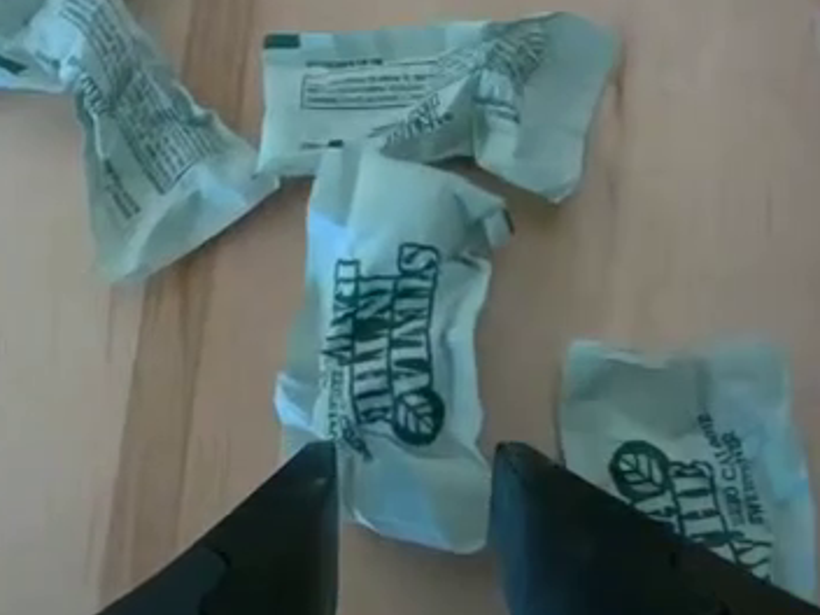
Putting the green-white paper packet at (x=376, y=387) into the spot the pale green packet at (x=676, y=422) currently occupies means moving it which way in the image, right or left?
=> right
Imagine arms parked at each side of the frame. Which arm, right or left, would need to stretch more to reach the pale green packet at (x=676, y=422)?
=> left
